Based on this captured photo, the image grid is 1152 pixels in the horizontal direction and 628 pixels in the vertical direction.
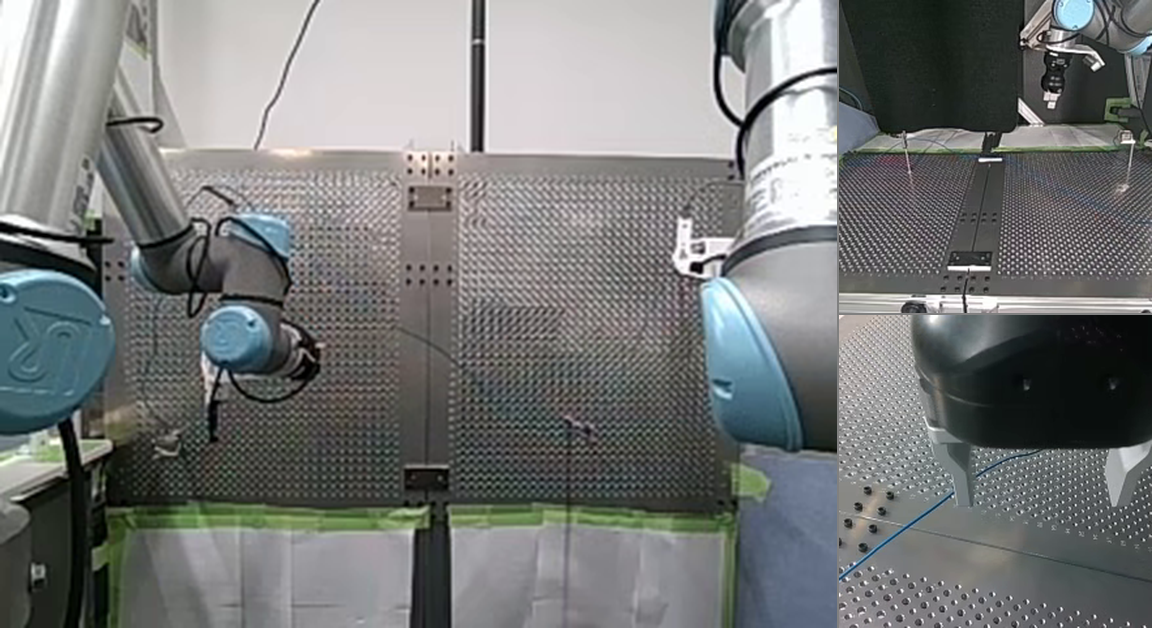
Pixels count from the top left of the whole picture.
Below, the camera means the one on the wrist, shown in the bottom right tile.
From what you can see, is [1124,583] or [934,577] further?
[1124,583]

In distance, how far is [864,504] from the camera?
51.8 cm

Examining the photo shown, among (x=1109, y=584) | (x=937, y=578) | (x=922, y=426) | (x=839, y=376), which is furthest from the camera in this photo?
(x=839, y=376)

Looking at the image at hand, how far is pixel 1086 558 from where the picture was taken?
1.683ft

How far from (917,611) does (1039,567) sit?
0.512ft

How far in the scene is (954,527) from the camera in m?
0.515

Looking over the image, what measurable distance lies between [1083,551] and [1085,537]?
2.6cm

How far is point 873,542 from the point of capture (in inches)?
18.75

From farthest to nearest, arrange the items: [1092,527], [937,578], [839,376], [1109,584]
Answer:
[839,376], [1092,527], [1109,584], [937,578]

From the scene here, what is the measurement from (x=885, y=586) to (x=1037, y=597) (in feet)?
0.565

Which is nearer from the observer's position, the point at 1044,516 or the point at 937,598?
the point at 937,598

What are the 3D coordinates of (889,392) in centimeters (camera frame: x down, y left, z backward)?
(-14.1, 19.0, -72.5)

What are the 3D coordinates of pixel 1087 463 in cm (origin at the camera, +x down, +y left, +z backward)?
(-1.5, -15.7, -67.2)

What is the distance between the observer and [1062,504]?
0.582 metres

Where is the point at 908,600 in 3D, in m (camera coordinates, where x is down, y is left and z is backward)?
(0.139, 0.094, -0.430)

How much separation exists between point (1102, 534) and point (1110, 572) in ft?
0.209

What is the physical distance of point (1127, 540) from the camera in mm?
550

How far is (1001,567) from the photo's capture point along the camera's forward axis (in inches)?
18.89

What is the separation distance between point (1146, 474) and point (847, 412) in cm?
51.1

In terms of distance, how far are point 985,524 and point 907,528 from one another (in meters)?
0.101

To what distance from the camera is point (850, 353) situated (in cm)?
80.6

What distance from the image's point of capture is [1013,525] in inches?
21.07
